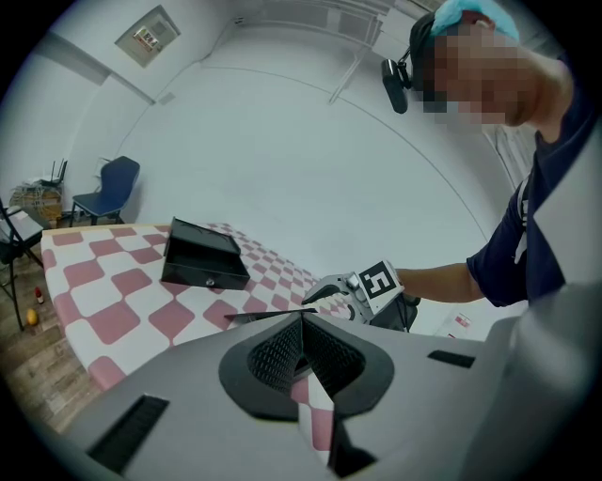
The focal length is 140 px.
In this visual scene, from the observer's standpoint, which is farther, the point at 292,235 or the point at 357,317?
the point at 292,235

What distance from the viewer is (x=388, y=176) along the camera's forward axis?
36.27 inches

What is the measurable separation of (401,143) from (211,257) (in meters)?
1.482

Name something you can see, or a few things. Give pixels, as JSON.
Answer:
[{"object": "blue chair", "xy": [104, 188]}]

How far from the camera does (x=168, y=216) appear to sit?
3.281 feet

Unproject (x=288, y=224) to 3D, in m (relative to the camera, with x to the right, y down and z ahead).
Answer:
(-0.087, -0.120, 0.989)

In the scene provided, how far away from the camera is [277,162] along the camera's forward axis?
0.935 m

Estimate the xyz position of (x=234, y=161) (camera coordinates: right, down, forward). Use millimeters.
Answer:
(-499, -608, 936)

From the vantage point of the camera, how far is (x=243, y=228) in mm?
1002

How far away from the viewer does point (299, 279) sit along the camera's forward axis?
78.6cm

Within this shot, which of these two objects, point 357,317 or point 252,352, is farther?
point 357,317

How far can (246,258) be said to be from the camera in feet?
2.171

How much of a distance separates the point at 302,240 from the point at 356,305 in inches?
30.08

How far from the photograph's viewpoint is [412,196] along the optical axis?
0.933m

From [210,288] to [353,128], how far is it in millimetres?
1310

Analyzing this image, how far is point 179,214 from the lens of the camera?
997mm

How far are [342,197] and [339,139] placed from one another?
0.451 m

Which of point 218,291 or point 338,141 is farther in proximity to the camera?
point 338,141
